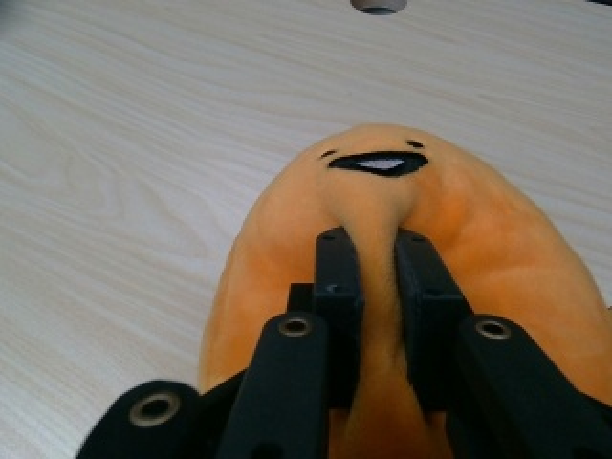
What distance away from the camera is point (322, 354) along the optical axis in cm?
6.3

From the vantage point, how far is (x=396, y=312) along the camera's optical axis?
0.09 meters

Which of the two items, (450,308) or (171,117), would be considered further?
(171,117)

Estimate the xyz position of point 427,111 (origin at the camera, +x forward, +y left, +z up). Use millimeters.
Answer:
(269, -80, 78)

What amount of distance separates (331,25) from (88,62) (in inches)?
7.51

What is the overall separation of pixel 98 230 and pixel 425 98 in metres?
0.22

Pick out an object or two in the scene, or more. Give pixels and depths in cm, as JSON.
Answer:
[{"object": "orange plush toy", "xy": [379, 291], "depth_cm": 9.1}]

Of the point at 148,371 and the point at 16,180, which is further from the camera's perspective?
the point at 16,180

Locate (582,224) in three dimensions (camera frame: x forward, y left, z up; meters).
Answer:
(0.211, -0.146, 0.003)

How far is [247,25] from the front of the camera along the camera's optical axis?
0.34m

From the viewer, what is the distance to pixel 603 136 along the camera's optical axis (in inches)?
9.75

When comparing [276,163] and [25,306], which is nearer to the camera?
[25,306]

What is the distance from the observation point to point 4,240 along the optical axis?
23.1 centimetres

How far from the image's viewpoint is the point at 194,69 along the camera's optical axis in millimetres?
312

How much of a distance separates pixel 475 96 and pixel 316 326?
10.18 inches

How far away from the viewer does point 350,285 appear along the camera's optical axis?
0.08 meters

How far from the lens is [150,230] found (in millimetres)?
228
